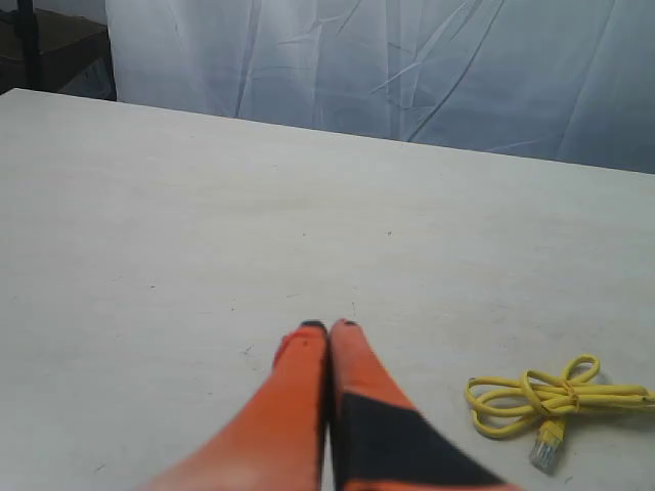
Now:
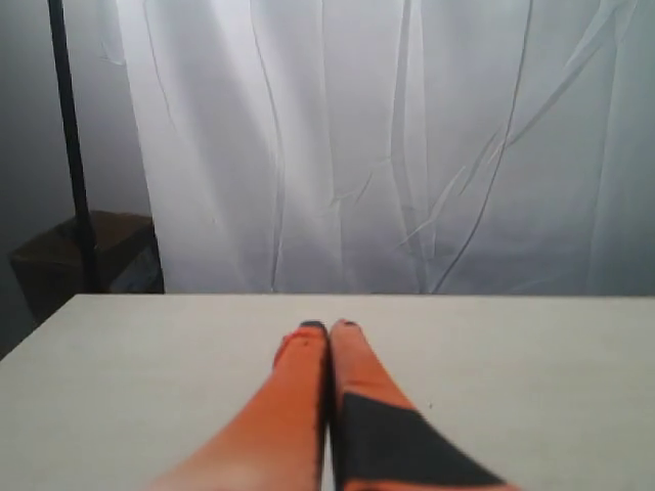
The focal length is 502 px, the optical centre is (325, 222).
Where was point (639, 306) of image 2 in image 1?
[608, 172]
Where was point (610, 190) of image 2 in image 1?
[607, 54]
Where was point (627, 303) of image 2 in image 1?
[597, 168]
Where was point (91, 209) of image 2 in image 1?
[36, 7]
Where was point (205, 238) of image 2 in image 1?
[165, 49]
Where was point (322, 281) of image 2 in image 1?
[291, 118]
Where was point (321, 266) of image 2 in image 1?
[292, 101]
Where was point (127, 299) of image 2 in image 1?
[74, 99]
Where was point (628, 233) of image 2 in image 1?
[613, 104]
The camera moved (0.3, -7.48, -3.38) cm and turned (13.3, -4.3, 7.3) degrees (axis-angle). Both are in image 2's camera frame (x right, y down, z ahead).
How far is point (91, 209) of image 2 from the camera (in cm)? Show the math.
In image 1: (36, 7)
Lens distortion: small
Without the rotation = (36, 7) rotated by (-13.3, 4.3, -7.3) degrees = (84, 171)
Disparity in y = 171 - 209 = -38 px
Pixels from centre = 171 - 222 = -51 px
Depth = (focal length * move down - pixels from centre * move ahead) / disparity = (502 * (-7.48) - (-51) * (-3.38)) / (-38) = (-3754.96 - 172.38) / (-38) = -3927.34 / (-38) = 103.4 cm
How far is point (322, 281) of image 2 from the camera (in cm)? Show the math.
In image 1: (291, 118)
Lens distortion: small
Without the rotation = (291, 118) rotated by (-13.3, 4.3, -7.3) degrees = (324, 238)
Disparity in y = 238 - 281 = -43 px
Pixels from centre = 238 - 222 = 16 px
Depth = (focal length * move down - pixels from centre * move ahead) / disparity = (502 * (-7.48) - 16 * (-3.38)) / (-43) = (-3754.96 - (-54.08)) / (-43) = -3700.88 / (-43) = 86.1 cm
